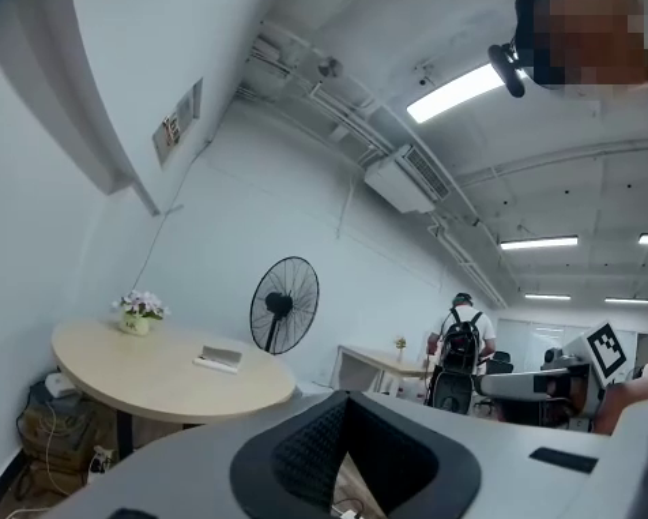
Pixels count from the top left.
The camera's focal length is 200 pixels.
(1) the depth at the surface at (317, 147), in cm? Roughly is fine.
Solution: 260 centimeters
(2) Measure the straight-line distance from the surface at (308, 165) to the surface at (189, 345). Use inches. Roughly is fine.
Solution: 93 inches
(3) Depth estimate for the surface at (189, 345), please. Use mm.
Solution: 822 millimeters
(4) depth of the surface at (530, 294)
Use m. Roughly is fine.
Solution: 4.29 meters
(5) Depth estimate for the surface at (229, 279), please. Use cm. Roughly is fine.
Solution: 197 centimeters
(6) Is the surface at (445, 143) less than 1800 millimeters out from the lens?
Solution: no
